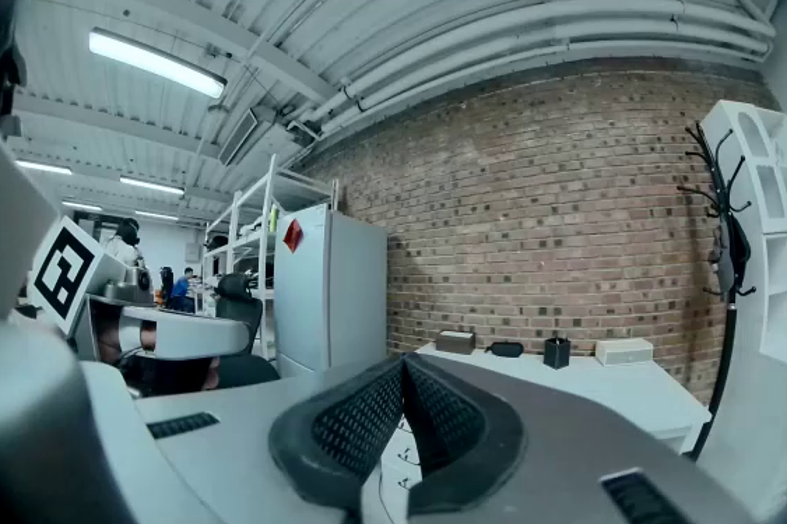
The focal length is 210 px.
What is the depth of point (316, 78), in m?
1.52
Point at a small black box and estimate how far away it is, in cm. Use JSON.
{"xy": [557, 354], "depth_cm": 73.8}
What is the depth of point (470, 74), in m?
1.25
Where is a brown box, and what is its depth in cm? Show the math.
Location: (453, 341)
Edge pixels: (436, 340), (474, 344)
Span in the image = √((474 - 436)² + (344 - 340)²) = 38 px
Real span ≈ 20.4 cm
Depth = focal length · real span / span in the image = 210 · 20.4 / 38 = 112.7 cm
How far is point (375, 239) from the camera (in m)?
1.33
